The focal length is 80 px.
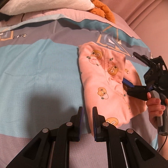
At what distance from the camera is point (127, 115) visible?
15.4cm

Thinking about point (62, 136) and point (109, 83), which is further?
point (109, 83)

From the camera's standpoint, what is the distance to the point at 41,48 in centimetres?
17.8

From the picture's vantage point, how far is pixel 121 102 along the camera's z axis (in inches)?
6.36

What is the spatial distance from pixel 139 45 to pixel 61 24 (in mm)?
524

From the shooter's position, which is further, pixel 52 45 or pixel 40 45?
pixel 52 45

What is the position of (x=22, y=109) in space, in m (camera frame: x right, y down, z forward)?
(-0.117, 0.045, 0.113)

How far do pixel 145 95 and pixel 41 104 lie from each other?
25.5 centimetres

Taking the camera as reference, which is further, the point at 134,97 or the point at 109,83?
the point at 134,97

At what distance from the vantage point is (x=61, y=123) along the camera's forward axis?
0.131 m

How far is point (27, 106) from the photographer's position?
0.389 ft

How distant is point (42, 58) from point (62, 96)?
0.359ft

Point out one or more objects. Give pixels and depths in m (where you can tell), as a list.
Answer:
- pink garment [103,80]: 0.180 m
- orange plush toy [103,10]
- white fluffy blanket [45,5]

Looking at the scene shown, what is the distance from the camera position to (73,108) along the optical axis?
0.501 ft

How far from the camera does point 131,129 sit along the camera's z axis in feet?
0.198

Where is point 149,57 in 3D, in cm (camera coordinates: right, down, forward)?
(56.4, -24.9, 48.6)

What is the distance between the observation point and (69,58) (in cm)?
20.5

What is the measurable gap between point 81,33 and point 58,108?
30.4cm
